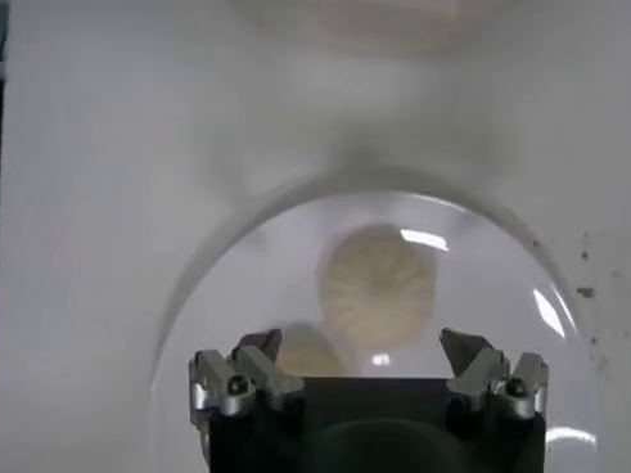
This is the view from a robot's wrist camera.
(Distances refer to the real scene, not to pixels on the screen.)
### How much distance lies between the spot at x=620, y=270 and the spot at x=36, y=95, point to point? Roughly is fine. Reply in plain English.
That's roughly 0.46 m.

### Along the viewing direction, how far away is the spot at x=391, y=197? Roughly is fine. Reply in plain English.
The camera is 0.29 m from the spot at x=391, y=197.

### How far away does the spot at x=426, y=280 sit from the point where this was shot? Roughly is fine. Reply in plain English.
Estimated at 0.30 m.

